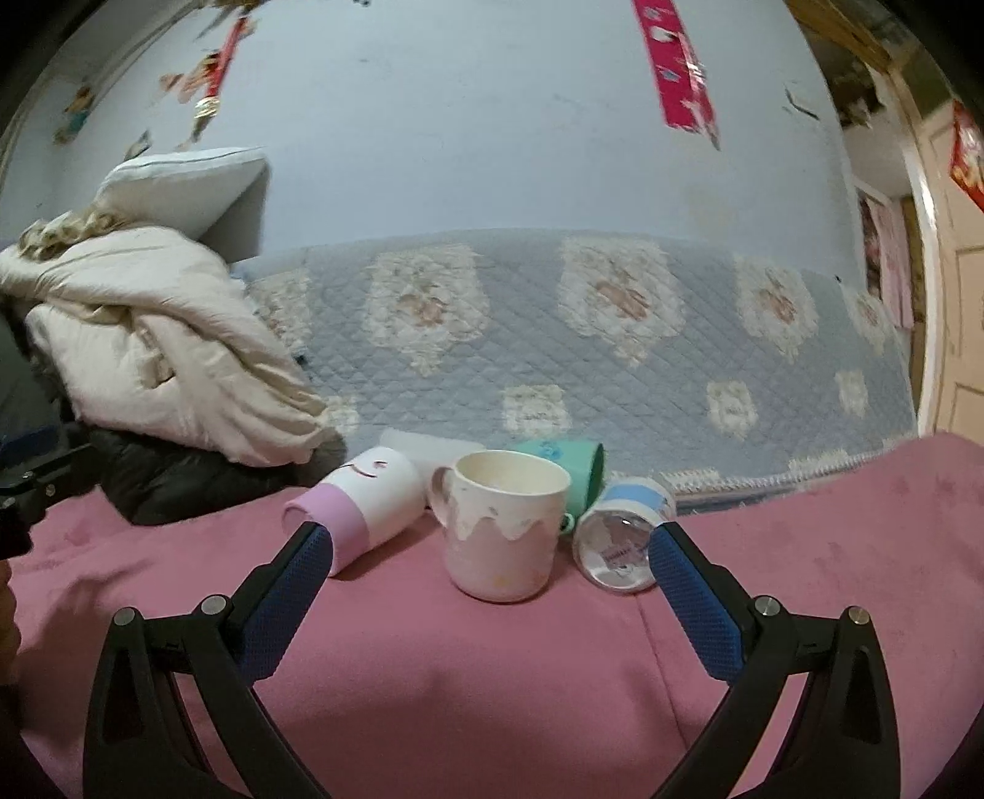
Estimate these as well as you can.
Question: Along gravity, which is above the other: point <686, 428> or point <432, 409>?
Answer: point <686, 428>

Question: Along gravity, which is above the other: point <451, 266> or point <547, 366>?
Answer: point <451, 266>

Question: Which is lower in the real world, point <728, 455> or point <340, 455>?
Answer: point <340, 455>

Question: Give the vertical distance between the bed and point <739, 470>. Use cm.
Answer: about 5.3 centimeters

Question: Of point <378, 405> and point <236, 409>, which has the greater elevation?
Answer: point <236, 409>

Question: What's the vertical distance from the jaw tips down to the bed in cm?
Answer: about 12.5 centimeters

